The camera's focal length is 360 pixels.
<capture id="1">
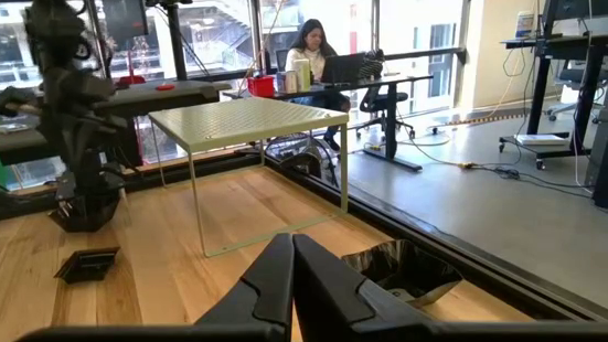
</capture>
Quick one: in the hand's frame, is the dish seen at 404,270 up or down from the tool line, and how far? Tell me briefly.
Offset is 16.0 cm down.
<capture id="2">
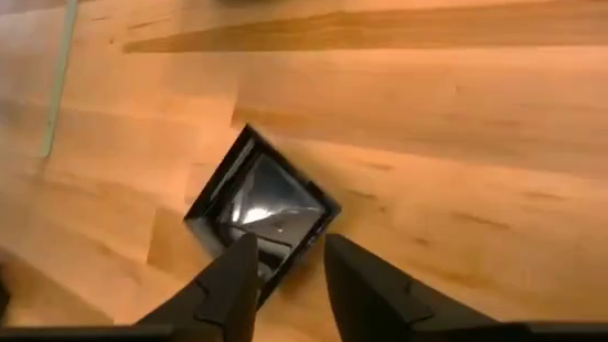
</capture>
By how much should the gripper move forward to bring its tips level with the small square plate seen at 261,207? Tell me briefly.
Approx. 6.7 cm.
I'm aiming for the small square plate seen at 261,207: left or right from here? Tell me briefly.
That's left.
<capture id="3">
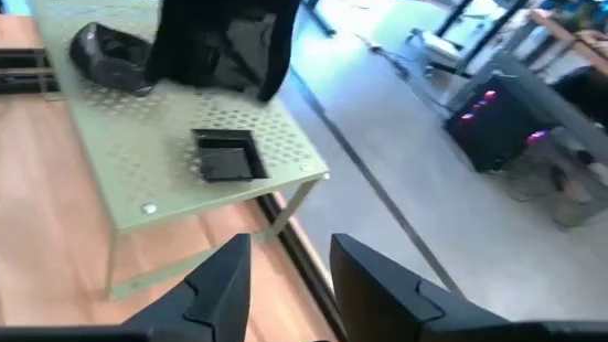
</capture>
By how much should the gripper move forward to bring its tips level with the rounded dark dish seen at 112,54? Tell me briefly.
The rounded dark dish seen at 112,54: 27.7 cm.
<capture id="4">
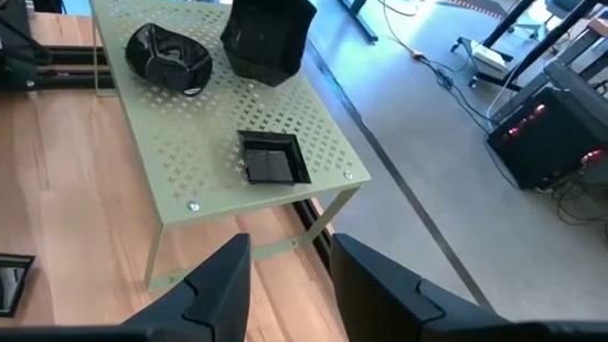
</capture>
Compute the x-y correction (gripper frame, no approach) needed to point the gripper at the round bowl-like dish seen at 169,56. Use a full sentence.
Move 10.5 cm to the left and 5.3 cm up to align with the round bowl-like dish seen at 169,56.
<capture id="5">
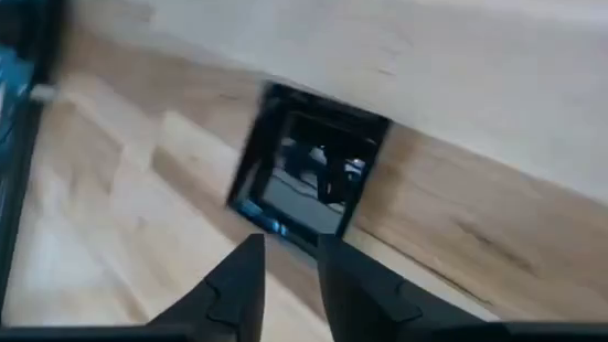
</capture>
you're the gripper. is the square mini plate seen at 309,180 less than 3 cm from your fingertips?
No.
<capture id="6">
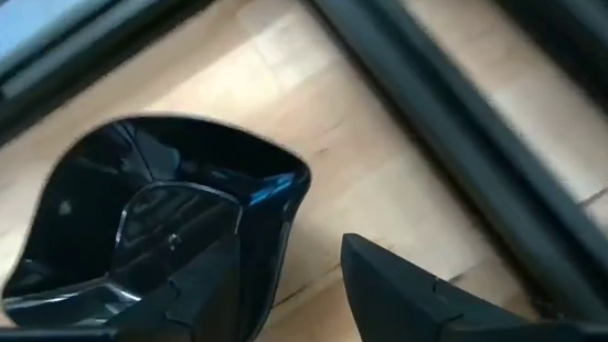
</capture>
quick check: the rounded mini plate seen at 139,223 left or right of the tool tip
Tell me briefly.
Left, judging by the image.
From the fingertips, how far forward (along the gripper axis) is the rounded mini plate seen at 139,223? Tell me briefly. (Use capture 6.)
Around 2.0 cm to go.
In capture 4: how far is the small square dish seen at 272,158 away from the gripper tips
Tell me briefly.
Estimated at 23.8 cm.
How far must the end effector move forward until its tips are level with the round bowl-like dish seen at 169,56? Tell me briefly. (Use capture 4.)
Looks like 28.8 cm.
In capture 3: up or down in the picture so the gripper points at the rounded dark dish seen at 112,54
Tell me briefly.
Direction: up.
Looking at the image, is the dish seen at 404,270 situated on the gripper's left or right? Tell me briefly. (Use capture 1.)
Right.
